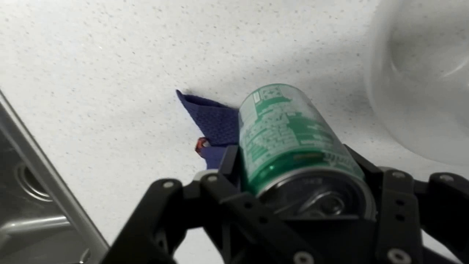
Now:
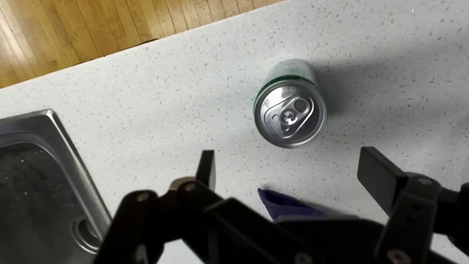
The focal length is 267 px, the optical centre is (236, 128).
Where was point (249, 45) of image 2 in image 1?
out of view
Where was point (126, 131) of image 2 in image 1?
[31, 38]
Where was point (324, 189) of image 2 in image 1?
[246, 89]
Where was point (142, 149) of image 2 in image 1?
[53, 59]
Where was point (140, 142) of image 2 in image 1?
[49, 50]
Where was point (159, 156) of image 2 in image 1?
[72, 66]
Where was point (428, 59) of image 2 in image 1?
out of view
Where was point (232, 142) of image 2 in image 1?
[145, 41]
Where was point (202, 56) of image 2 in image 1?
out of view
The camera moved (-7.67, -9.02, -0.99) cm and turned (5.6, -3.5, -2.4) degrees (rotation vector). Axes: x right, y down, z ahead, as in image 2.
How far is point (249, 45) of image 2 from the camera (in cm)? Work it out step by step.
Match in image 1: out of view, so can't triangulate
Depth ~ 28.6 cm
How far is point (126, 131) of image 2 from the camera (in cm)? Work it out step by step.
Match in image 1: (31, 38)
Lens distortion: small
Corrected for the turn = (31, 38) rotated by (-5.6, 3.5, 2.4) degrees = (64, 62)
Disparity in y = 62 - 131 = -69 px
Pixels from centre = 62 - 128 = -66 px
Depth = (focal length * move down - pixels from centre * move ahead) / disparity = (267 * (-9.02) - (-66) * (-0.99)) / (-69) = (-2408.34 - 65.34) / (-69) = -2473.68 / (-69) = 35.9 cm
